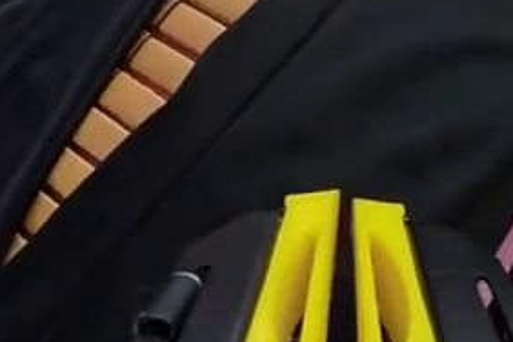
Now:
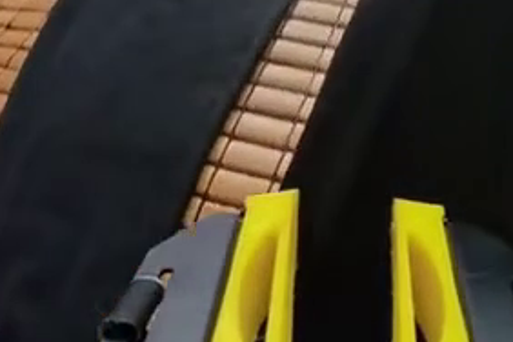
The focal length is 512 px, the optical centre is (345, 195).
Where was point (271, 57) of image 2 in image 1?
out of view
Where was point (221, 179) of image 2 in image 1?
out of view
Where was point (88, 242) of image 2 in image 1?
out of view
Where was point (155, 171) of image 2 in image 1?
out of view
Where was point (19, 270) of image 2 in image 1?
out of view
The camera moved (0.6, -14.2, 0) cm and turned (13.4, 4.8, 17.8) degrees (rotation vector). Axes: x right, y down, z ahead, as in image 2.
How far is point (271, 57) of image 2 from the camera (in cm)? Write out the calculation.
Same point in image 1: out of view, so can't triangulate
Depth by eye ≈ 33.8 cm
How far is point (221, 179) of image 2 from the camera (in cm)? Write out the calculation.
Same point in image 1: out of view, so can't triangulate
Depth by eye ≈ 29.5 cm
